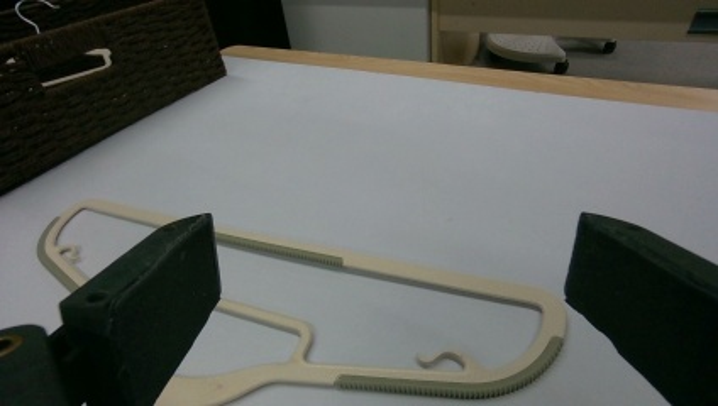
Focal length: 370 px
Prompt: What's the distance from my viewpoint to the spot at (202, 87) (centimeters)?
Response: 52.8 centimeters.

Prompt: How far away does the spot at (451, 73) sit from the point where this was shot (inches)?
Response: 19.3 inches.

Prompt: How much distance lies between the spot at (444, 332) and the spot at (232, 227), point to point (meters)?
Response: 0.181 meters.

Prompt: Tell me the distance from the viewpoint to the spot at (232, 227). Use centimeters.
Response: 29.5 centimeters.

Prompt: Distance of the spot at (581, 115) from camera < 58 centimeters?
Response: Yep.

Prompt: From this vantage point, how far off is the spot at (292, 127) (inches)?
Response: 16.0 inches.

